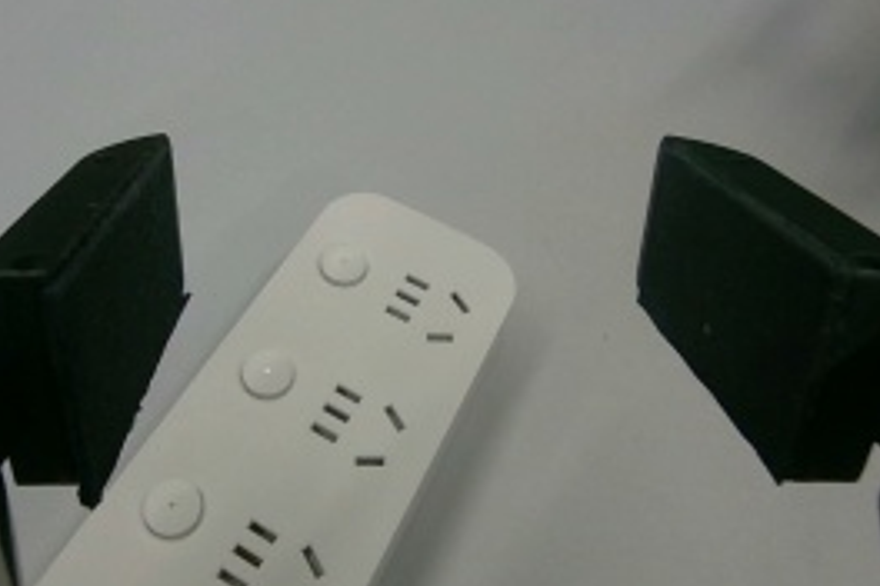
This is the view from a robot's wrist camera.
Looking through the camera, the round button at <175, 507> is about 6.9 in away.
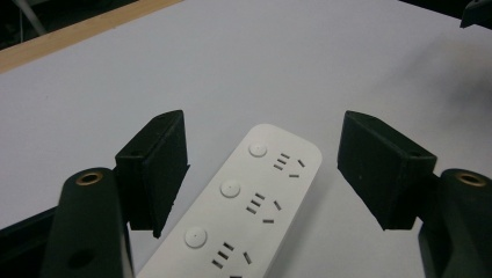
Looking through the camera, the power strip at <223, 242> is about 6.5 in away.
